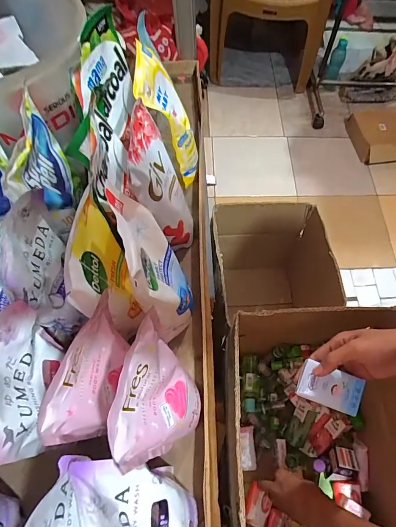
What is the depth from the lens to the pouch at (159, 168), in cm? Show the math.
Opposite edges: (133, 106), (189, 247)
Real span parallel to the image plane: about 21.0 cm
Apparent span = sqrt((189 - 133)^2 + (247 - 106)^2) = 152 px
Focal length: about 330 px
Depth = focal length * real span / apparent span = 330 * 21.0 / 152 = 45.6 cm
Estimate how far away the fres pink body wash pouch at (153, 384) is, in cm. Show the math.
Opposite edges: (148, 314), (148, 461)
Real span parallel to the image plane: about 14.7 cm
Apparent span = 461 - 314 = 147 px
Depth = focal length * real span / apparent span = 330 * 14.7 / 147 = 33.0 cm
